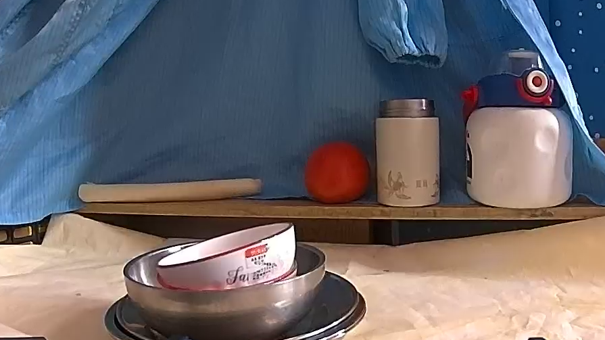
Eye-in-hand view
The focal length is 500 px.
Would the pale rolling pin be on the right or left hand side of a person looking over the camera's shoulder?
Left

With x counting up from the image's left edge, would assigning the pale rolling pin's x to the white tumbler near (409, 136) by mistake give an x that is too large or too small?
Too small

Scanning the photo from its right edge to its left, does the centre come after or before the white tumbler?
After

